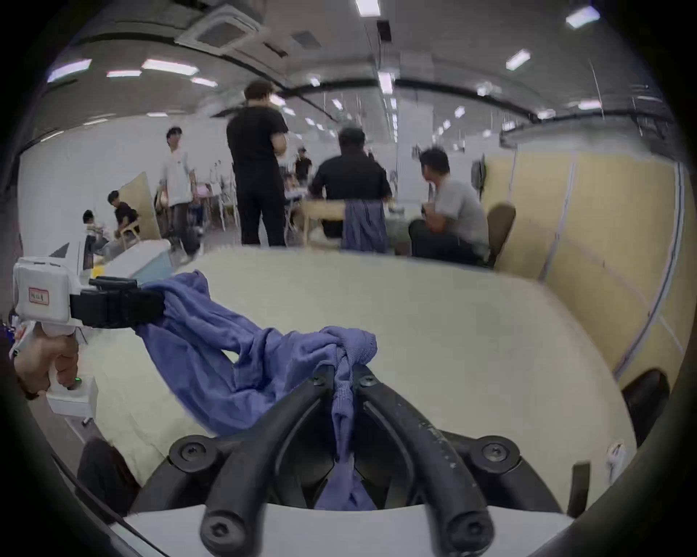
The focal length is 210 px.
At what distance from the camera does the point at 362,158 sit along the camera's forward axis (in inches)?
47.54

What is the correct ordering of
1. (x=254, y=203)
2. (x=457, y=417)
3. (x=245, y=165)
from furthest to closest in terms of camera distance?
(x=254, y=203) → (x=245, y=165) → (x=457, y=417)

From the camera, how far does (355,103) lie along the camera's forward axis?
220.02 inches

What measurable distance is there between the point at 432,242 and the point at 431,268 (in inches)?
14.69

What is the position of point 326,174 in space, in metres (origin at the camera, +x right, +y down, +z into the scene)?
(-0.142, -0.679, 1.225)

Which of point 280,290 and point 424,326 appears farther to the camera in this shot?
point 280,290

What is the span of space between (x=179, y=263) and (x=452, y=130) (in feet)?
27.029

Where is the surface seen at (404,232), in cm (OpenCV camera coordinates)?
(53.0, -43.7, 187.1)

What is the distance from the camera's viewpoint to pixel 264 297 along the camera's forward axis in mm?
698

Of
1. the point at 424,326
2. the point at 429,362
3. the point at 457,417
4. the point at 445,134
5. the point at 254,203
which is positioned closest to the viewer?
the point at 457,417

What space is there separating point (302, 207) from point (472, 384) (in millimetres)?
1262

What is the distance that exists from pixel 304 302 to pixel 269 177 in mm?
1029

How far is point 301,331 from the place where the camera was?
560 mm

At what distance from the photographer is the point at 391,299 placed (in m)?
0.703

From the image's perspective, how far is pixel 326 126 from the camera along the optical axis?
246.60 inches

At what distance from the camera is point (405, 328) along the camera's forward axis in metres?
0.576

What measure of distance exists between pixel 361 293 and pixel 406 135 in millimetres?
6230

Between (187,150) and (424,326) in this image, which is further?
(187,150)

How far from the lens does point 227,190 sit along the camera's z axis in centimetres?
318.5

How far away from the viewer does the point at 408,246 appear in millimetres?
1966

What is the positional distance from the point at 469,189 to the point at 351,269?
92.7 cm

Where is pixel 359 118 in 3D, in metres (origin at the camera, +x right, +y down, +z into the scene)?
(0.383, -5.731, 5.911)

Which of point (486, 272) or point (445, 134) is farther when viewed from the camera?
point (445, 134)
